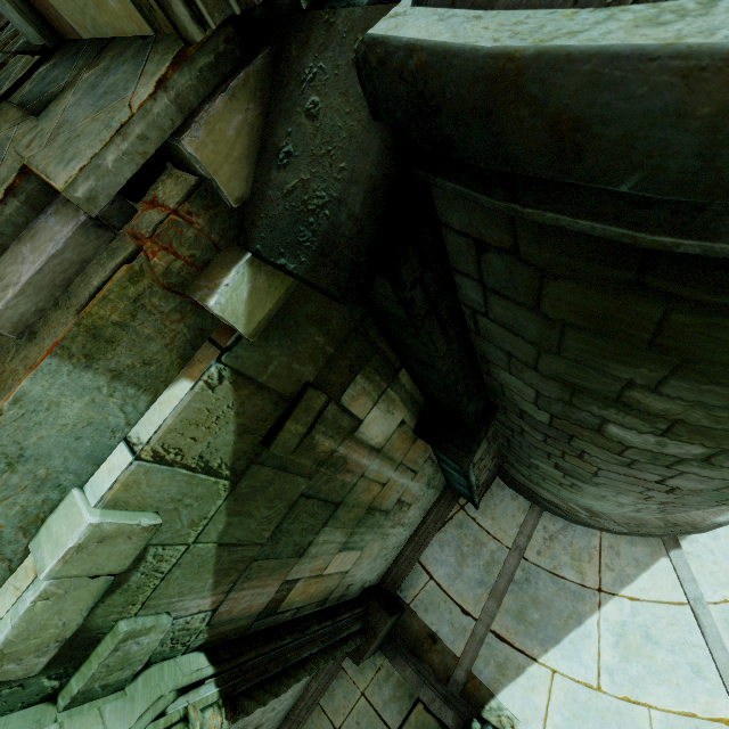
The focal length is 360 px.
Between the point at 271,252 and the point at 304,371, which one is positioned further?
the point at 304,371

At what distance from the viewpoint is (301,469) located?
334cm

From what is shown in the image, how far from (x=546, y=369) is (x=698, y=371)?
85cm

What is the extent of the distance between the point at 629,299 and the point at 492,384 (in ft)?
7.29

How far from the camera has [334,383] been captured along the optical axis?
3.08 meters

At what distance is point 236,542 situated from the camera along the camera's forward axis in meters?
3.13

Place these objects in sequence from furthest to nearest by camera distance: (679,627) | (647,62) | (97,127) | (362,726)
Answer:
1. (362,726)
2. (679,627)
3. (97,127)
4. (647,62)

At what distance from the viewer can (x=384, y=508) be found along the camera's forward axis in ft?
18.4

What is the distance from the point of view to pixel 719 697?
5.46 meters

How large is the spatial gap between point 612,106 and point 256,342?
1961mm

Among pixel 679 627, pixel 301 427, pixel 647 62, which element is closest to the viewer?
pixel 647 62

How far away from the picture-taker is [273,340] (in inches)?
93.1

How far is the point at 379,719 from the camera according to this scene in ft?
22.2

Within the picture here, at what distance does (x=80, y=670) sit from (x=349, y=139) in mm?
3630

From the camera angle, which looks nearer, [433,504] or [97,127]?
[97,127]

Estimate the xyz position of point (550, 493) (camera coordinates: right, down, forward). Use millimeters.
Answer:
(3642, 2529, 7129)

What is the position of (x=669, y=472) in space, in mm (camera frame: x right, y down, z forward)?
(2594, 917, 3104)

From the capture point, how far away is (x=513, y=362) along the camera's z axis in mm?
2787

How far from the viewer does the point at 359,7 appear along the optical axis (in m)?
1.35

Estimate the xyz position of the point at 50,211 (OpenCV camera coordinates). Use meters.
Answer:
(-1.59, -0.77, 1.84)

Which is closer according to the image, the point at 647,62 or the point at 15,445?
the point at 647,62

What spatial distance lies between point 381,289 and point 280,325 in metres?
0.68

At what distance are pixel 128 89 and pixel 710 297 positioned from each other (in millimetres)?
2364
